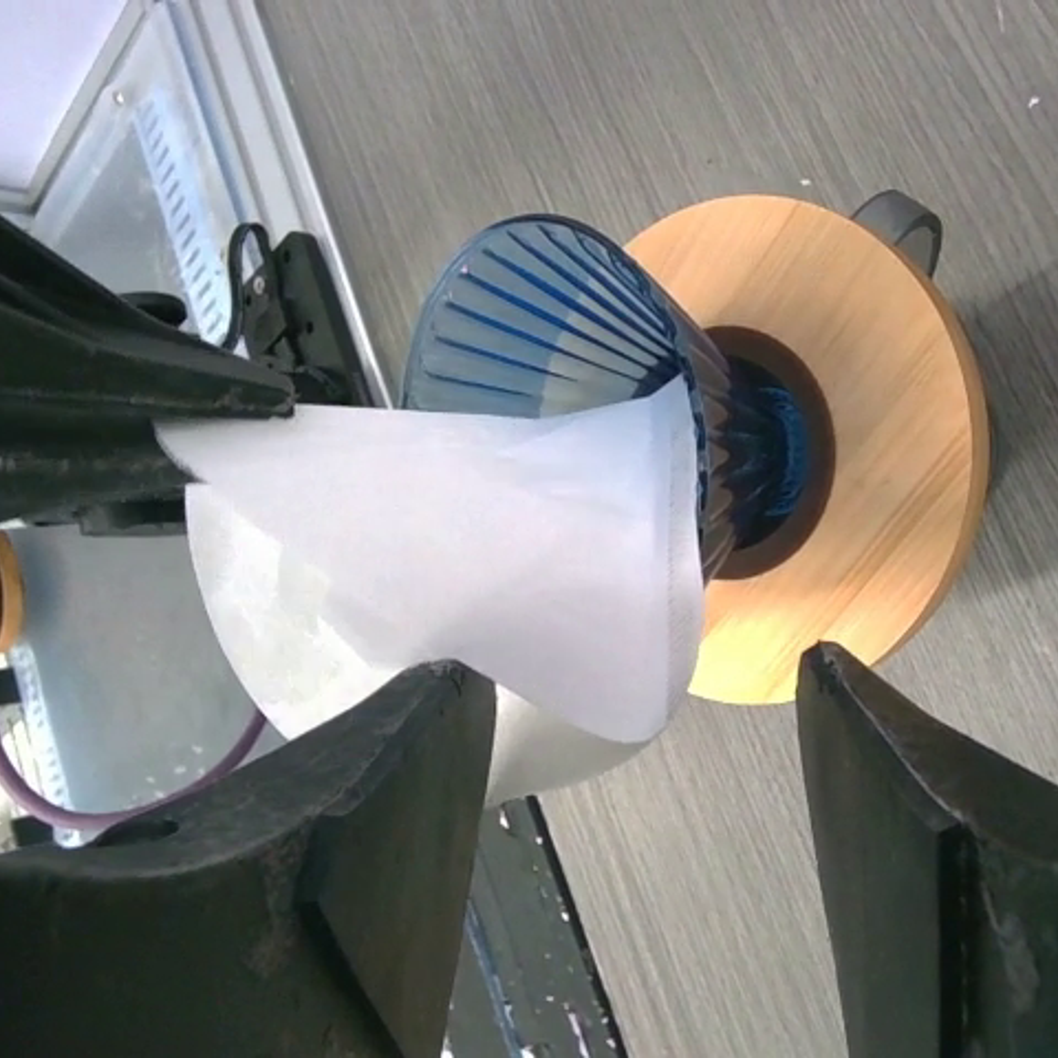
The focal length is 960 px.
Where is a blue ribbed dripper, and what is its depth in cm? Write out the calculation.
Position in the image: (554, 336)
Edge pixels: (438, 283), (801, 487)
Size in pixels = √((801 - 438)² + (487 - 283)²) = 416 px
Actual size ≈ 9.0 cm
Distance from the camera = focal length × actual size / size in pixels = 960 × 9.0 / 416 = 20.8 cm
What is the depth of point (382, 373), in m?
0.448
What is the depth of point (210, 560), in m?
0.174
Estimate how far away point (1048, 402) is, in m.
0.272
